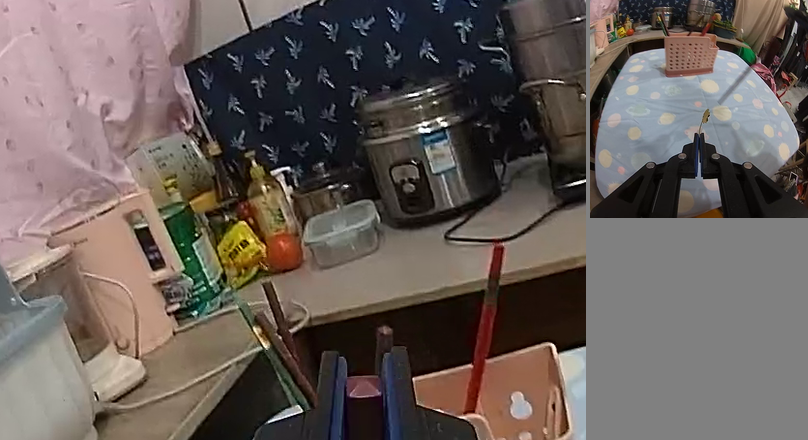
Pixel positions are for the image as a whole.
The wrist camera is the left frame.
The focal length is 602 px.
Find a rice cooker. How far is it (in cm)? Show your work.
Pixel: (427, 154)
Endpoints: (409, 85), (449, 216)
Span in the image = √((449 - 409)² + (216 - 85)²) = 137 px
True span ≈ 26.1 cm
Distance = focal length · true span / span in the image = 602 · 26.1 / 137 = 114.7 cm
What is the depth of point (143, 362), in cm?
87.7
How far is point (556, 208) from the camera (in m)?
1.008
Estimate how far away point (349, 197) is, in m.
1.353
